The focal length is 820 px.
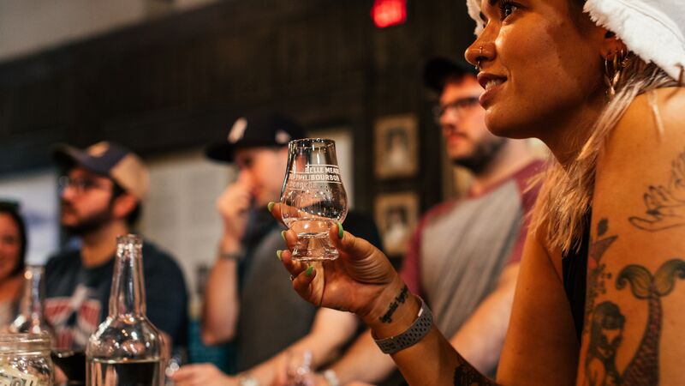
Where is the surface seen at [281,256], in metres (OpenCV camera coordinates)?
(-0.09, 0.09, 1.18)

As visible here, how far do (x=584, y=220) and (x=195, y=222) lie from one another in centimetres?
423

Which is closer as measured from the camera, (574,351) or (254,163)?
(574,351)

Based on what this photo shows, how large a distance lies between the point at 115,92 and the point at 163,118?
0.56 meters

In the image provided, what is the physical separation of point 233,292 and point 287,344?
1.57 feet

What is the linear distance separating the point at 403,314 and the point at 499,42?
45 cm

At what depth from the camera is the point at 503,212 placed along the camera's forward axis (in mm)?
2336

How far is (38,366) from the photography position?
1238mm

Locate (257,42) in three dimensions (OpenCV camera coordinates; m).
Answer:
(-0.51, -0.91, 4.93)

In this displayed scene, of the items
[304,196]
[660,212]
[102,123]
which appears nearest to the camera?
[660,212]

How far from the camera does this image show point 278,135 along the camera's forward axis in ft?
9.37

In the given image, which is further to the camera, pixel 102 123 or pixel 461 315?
pixel 102 123

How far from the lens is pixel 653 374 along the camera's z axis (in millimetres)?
915

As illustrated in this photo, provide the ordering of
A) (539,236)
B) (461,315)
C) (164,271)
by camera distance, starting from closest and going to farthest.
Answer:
(539,236) < (461,315) < (164,271)

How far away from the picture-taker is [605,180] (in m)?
1.03

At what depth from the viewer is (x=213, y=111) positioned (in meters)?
5.08

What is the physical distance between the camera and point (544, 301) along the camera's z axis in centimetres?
139

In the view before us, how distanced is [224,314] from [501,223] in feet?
3.66

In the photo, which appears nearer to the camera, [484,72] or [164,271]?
[484,72]

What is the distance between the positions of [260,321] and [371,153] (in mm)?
1867

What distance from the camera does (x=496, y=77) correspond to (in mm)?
1237

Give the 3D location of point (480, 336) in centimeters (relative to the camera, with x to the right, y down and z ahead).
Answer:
(35, 36, 206)

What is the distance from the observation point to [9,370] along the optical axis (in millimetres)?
1209
